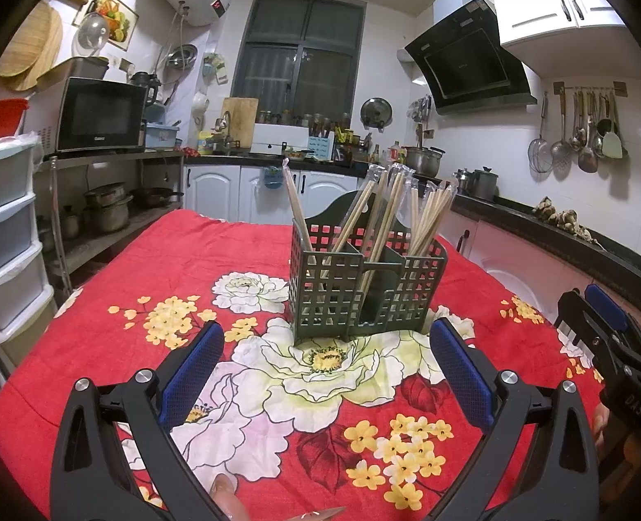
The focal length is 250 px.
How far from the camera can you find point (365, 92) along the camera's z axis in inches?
76.14

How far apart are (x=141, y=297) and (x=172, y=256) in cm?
14.0

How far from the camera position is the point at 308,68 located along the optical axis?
6.264ft

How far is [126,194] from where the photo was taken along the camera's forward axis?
0.898 meters

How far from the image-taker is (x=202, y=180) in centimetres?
155.7

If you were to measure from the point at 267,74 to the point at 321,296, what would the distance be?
8.228 ft

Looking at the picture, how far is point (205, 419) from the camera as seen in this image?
0.153m

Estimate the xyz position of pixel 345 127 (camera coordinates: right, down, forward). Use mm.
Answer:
(220, -1189, 2051)

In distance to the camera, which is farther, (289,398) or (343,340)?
(343,340)

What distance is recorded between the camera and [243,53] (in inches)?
68.21

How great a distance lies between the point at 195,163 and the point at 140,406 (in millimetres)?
1810

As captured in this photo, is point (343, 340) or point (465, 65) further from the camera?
point (465, 65)

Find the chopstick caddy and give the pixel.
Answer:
[367,290]

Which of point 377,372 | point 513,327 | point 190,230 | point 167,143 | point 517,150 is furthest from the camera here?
point 167,143

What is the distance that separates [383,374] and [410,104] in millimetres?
2471

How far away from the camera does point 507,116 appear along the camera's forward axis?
0.907 metres

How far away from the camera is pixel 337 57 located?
1.869 metres

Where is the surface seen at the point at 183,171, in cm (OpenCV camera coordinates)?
(-95.2, -60.9, 149.9)
